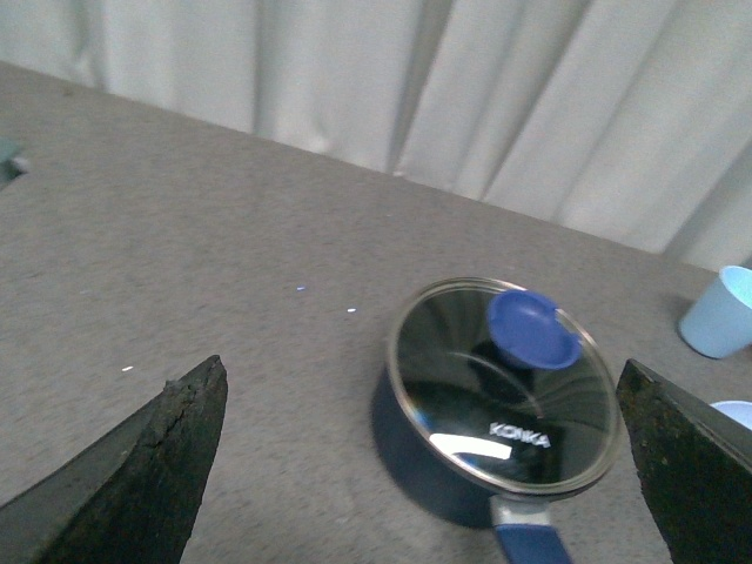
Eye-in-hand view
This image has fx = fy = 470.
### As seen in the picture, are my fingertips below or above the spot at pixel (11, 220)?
In the picture, the fingertips are below the spot at pixel (11, 220).

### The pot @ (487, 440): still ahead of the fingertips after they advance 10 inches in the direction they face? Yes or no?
no

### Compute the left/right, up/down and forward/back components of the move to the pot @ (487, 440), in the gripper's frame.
It's 5.6 centimeters to the right, 14.7 centimeters down and 11.5 centimeters forward.

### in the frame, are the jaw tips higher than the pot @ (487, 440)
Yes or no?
Yes.

